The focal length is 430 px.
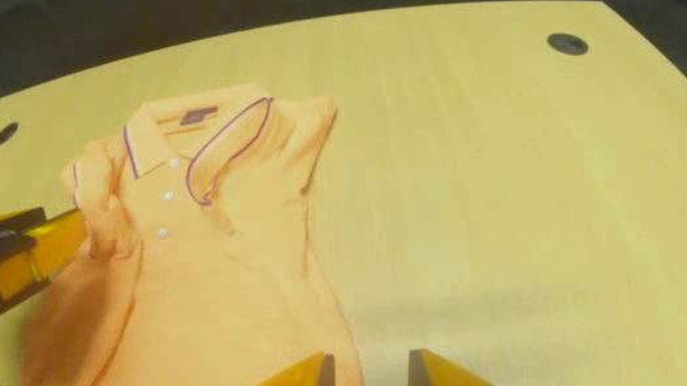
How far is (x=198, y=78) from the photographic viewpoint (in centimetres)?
53.5

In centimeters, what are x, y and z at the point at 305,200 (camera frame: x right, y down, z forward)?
(-3.3, 0.8, 35.5)

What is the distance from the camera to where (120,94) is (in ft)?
1.795

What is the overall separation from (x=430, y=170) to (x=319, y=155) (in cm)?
10.6

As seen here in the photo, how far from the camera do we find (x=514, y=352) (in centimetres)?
24.2

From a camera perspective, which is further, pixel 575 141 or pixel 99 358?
pixel 575 141

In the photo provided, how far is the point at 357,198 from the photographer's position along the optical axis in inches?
13.80

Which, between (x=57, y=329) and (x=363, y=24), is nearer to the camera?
(x=57, y=329)

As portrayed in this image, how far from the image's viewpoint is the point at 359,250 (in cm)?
31.7

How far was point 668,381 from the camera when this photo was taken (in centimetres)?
19.5

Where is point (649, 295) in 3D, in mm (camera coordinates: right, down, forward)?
(225, 90, 241)

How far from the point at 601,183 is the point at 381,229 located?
0.651 feet

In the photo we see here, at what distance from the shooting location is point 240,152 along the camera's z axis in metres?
0.366

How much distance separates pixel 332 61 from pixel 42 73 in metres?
0.593

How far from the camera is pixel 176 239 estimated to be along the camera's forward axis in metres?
0.343

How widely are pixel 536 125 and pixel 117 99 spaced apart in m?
0.554

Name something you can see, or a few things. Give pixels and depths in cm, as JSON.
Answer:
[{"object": "table", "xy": [574, 221], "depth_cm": 29.7}, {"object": "shirt", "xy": [184, 273], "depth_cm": 31.9}]

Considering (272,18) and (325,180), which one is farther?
(272,18)
